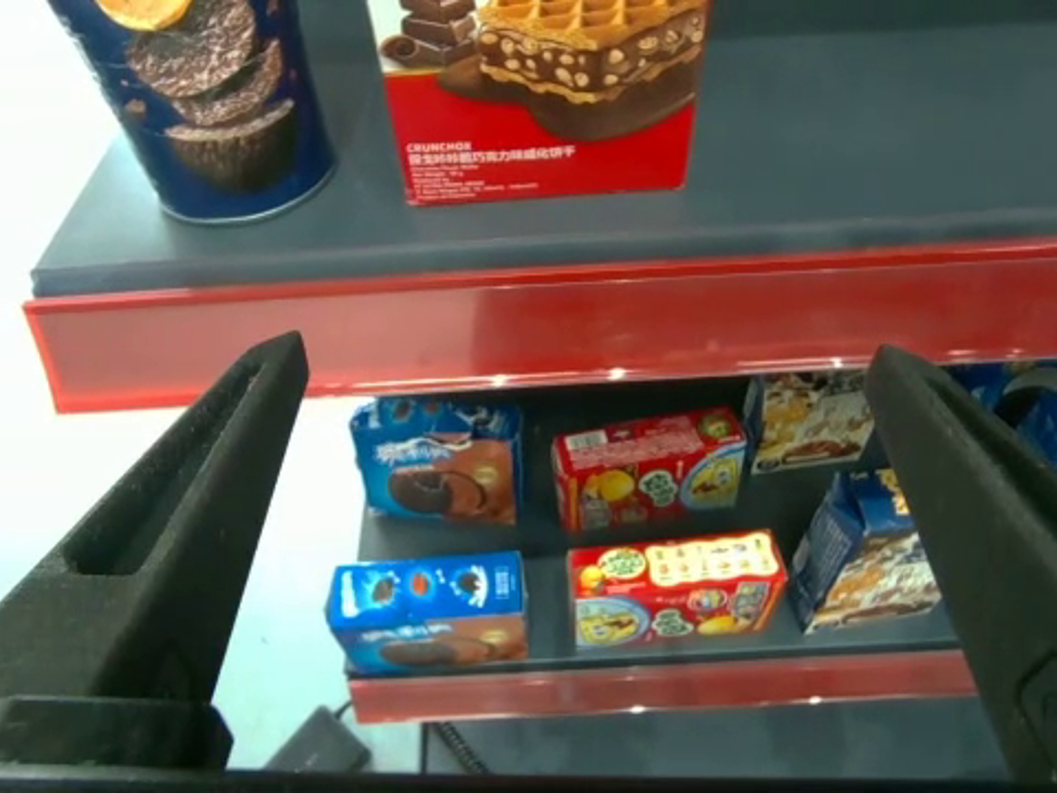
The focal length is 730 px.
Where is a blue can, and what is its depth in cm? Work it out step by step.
Position in the image: (199, 100)
Opposite edges: (116, 118), (304, 71)
Size in the image = sqrt((304 - 116)^2 + (118 - 71)^2) = 194 px
Actual size ≈ 6.1 cm
Distance = focal length * actual size / size in the image = 730 * 6.1 / 194 = 23.0 cm
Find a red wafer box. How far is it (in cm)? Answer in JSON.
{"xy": [538, 91], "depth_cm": 22.1}
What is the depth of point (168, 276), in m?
0.240
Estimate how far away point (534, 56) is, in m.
0.213
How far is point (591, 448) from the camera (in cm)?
57.7
